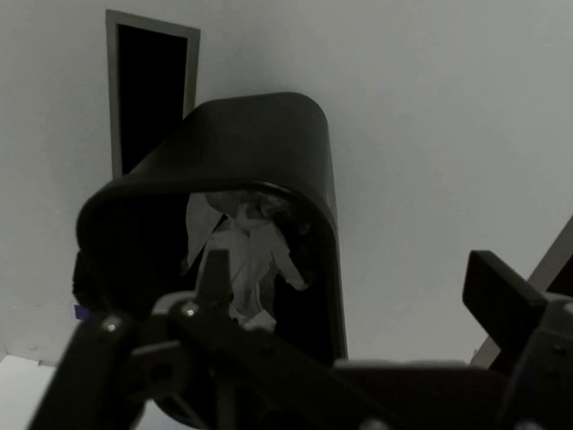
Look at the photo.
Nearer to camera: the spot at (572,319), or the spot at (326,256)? The spot at (572,319).
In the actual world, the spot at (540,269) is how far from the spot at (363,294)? Approx. 15.2 centimetres.
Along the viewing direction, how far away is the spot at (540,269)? Approx. 38.9 centimetres.
